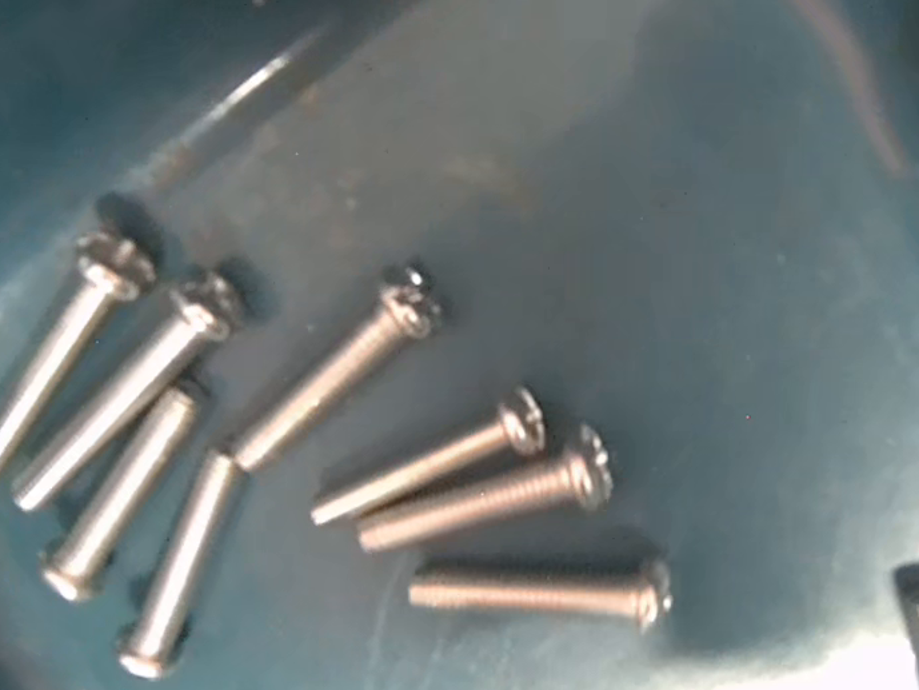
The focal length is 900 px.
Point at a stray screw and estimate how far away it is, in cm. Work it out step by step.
Location: (407, 316)
Opposite edges: (269, 461), (428, 281)
Size in pixels = √((428 - 269)² + (461 - 281)²) = 240 px
True size ≈ 3.2 cm
Distance = focal length · true size / size in pixels = 900 · 3.2 / 240 = 12.0 cm
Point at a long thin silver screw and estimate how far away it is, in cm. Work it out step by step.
Location: (575, 477)
Opposite edges: (395, 549), (607, 460)
Size in pixels = √((607 - 395)² + (549 - 460)²) = 230 px
True size ≈ 3.2 cm
Distance = focal length · true size / size in pixels = 900 · 3.2 / 230 = 12.5 cm
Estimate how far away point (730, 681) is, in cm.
12.0
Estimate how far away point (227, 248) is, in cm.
11.3
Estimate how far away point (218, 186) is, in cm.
11.0
